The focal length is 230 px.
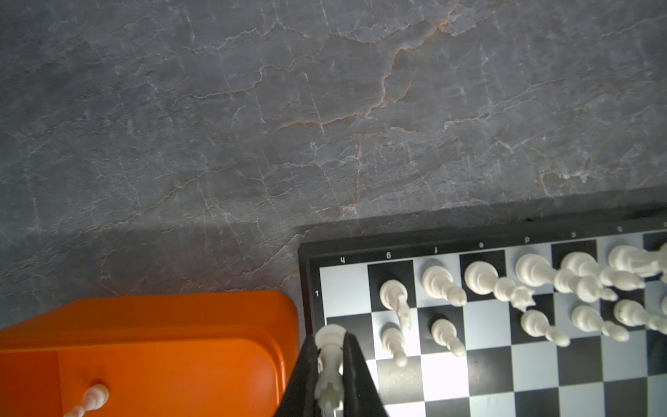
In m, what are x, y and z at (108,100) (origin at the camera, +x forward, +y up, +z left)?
(0.171, 0.077, 0.163)

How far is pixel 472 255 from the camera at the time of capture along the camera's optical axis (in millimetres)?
158

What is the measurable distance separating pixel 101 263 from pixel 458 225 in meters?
0.270

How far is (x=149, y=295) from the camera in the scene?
0.177 m

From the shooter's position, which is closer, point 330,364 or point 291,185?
point 330,364

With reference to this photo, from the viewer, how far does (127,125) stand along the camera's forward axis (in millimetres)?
171

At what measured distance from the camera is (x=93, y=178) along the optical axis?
0.173 meters

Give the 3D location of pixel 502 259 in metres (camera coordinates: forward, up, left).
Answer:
(0.158, -0.030, -0.116)

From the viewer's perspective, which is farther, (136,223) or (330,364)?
(136,223)

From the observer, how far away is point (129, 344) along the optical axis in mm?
119

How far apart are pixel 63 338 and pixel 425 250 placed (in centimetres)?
21.2

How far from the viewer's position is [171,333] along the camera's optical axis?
0.124m

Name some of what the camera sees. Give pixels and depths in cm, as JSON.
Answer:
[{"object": "white rook", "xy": [327, 360], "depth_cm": 8.8}, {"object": "orange tray", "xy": [181, 325], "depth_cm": 12.9}, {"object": "board", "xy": [487, 317], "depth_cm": 16.0}]

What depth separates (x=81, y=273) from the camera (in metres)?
0.176

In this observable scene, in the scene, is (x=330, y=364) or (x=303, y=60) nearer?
(x=330, y=364)

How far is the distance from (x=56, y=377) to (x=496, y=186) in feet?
1.166

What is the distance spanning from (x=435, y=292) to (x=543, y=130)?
0.456 feet

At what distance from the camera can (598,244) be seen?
15.8cm
